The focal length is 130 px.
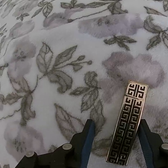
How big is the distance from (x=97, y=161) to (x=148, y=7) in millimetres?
213

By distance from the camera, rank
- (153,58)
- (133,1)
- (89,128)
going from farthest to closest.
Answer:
(133,1)
(153,58)
(89,128)

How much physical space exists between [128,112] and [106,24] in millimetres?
105

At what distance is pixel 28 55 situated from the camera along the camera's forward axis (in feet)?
0.553

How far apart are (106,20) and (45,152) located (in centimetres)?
17.1

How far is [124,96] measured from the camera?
0.374 ft

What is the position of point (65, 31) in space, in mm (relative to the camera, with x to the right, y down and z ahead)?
(-27, -66, 152)

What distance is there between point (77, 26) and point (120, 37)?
54mm

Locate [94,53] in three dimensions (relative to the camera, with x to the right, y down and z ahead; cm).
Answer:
(1.2, -3.6, 14.5)

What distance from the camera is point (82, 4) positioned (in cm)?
17.8

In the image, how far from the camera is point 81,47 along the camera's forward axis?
0.152 meters

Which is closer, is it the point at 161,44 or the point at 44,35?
the point at 161,44

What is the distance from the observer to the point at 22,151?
13.7 cm

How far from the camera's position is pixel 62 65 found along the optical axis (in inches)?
5.94

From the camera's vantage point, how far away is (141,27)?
136 millimetres

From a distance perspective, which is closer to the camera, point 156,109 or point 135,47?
point 156,109

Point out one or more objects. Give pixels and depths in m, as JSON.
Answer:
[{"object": "lighter", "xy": [127, 124], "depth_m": 0.105}, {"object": "white blanket", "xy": [94, 35], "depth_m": 0.148}]

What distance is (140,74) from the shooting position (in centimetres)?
12.5
